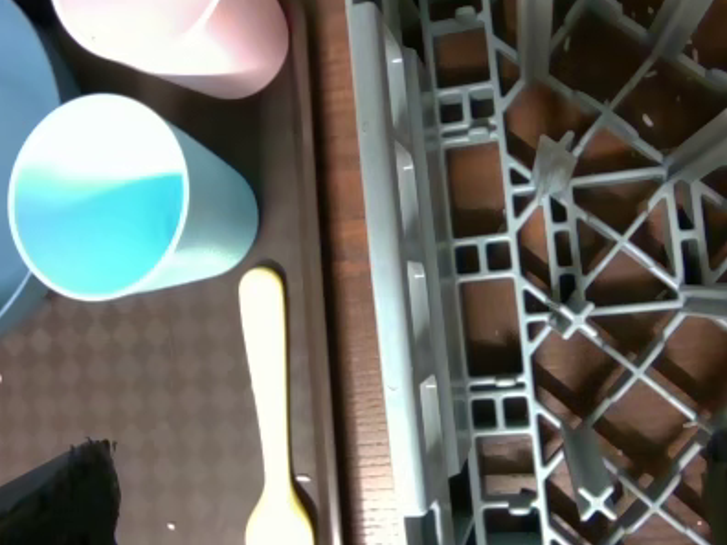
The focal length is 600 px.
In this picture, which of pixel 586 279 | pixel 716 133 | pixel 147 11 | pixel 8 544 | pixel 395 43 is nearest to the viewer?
pixel 8 544

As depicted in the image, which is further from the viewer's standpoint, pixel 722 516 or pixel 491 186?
pixel 491 186

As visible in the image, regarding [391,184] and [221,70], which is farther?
[221,70]

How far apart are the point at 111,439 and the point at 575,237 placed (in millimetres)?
253

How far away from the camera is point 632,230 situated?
235 millimetres

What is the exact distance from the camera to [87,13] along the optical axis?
0.235 meters

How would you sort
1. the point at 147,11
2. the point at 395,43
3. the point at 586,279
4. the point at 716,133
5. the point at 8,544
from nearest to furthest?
1. the point at 8,544
2. the point at 716,133
3. the point at 395,43
4. the point at 586,279
5. the point at 147,11

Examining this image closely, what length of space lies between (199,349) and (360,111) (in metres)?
0.170

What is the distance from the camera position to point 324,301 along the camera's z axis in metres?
0.285

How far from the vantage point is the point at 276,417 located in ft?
0.950

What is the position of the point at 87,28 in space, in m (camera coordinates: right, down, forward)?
(-0.104, -0.093, 0.231)

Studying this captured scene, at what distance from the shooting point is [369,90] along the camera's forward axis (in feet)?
0.604

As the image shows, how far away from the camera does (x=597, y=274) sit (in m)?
0.244

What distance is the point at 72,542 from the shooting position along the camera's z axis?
85 mm

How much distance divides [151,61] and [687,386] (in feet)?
0.836

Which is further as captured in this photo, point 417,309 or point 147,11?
point 147,11

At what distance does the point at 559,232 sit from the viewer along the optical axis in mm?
252

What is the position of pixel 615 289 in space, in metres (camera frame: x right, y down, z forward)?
(0.108, 0.007, 0.249)

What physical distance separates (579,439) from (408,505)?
87 mm

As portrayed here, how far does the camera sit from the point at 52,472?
0.083 metres

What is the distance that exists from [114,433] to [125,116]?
0.561 ft

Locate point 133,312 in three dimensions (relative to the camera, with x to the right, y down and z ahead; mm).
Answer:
(-119, 21, 315)

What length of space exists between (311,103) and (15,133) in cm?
16.8
